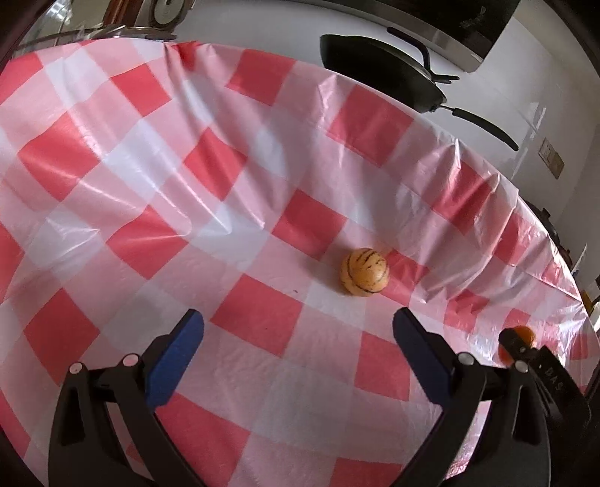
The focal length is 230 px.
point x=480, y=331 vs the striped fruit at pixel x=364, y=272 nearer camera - the striped fruit at pixel x=364, y=272
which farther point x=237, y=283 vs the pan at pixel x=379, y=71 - the pan at pixel x=379, y=71
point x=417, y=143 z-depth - 16 cm
